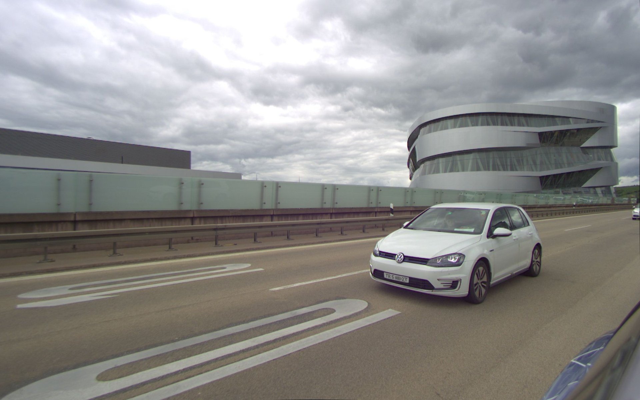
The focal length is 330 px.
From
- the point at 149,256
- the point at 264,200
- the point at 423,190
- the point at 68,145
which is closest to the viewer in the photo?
the point at 149,256

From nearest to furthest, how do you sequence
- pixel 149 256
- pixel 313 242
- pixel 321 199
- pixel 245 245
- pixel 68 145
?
pixel 149 256, pixel 245 245, pixel 313 242, pixel 321 199, pixel 68 145

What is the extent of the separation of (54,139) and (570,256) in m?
71.5

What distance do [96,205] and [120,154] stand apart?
6457cm

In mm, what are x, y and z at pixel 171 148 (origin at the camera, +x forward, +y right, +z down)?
(71536, -31158, -9953)

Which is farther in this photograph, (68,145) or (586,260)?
(68,145)

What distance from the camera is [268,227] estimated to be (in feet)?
35.1

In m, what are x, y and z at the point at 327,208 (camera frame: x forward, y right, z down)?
(13.96, 0.48, 0.50)

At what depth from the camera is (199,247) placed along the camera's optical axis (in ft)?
30.8

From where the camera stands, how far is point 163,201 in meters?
9.90

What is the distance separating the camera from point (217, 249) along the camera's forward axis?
356 inches

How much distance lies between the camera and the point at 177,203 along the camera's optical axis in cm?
1020

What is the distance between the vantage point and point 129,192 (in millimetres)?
9322

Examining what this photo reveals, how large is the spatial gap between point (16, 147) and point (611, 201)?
312 feet

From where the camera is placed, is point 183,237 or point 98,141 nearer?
point 183,237

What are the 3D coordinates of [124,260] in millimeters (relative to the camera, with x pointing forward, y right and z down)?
(7600, -4386, 1412)

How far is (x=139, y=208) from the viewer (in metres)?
9.52

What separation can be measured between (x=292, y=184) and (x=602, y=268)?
933 cm

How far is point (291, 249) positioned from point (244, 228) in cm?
164

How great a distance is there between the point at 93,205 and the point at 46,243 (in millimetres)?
1827

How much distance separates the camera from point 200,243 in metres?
10.2

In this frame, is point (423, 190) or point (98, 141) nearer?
point (423, 190)

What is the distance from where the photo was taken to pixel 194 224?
912cm
